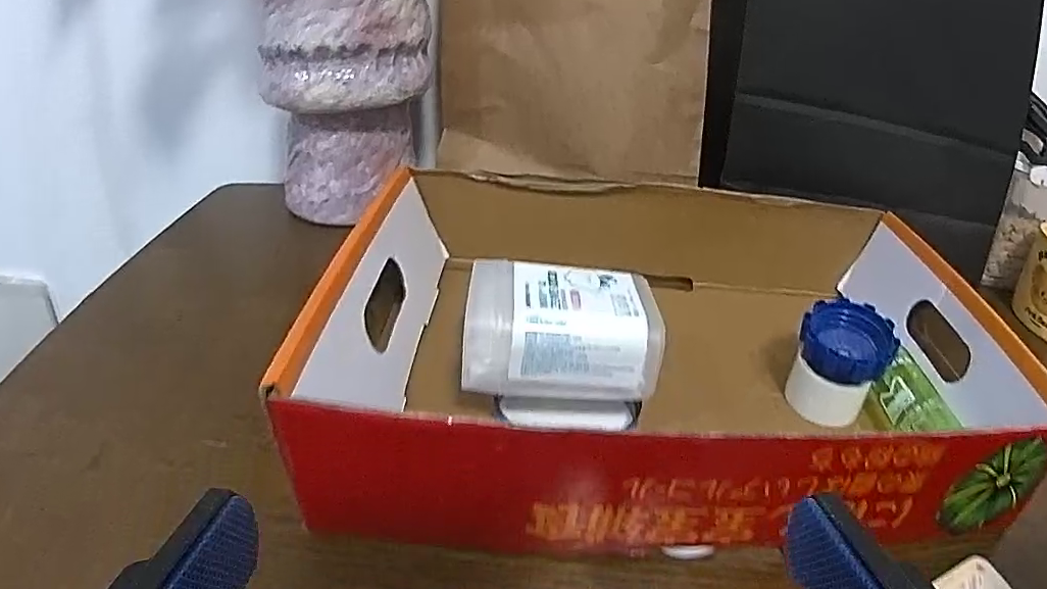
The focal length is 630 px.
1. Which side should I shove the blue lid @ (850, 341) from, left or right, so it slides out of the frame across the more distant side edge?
right
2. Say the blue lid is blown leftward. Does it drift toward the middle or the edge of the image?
the middle
